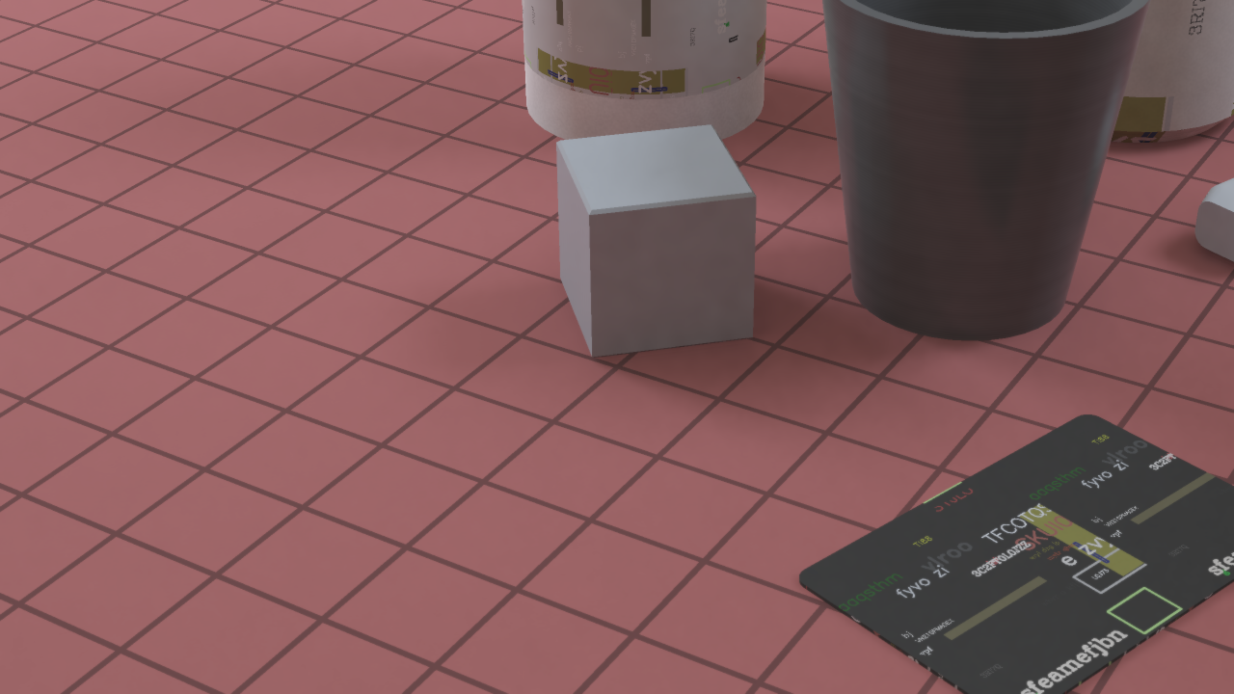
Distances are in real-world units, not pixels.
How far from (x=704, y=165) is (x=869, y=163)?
36mm

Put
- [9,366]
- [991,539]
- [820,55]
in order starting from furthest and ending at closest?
[820,55] → [9,366] → [991,539]

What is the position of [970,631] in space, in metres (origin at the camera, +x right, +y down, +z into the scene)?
(0.063, 0.051, 0.366)

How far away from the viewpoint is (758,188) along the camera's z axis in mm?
519

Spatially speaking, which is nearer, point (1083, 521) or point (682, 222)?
point (1083, 521)

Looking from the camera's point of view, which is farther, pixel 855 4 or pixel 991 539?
pixel 855 4

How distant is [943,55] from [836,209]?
0.102 meters

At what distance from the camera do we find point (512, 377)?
443 mm

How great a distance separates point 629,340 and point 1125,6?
0.423 feet

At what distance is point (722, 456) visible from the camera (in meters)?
0.416

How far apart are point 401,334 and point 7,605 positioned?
0.116 metres

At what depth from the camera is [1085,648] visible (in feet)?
1.188

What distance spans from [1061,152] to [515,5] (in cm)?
24.5

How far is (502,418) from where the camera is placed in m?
0.429

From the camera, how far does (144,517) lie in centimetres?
40.1

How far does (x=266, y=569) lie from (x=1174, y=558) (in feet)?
0.560

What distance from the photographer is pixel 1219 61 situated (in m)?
0.526

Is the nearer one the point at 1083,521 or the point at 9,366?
the point at 1083,521

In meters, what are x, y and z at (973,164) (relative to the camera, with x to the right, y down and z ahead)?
(0.074, -0.038, 0.425)

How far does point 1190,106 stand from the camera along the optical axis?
52.9 cm

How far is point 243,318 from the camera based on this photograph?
466mm

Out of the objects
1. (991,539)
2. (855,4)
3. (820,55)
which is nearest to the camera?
(991,539)

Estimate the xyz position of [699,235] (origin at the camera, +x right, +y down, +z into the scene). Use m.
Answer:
(0.018, -0.024, 0.439)
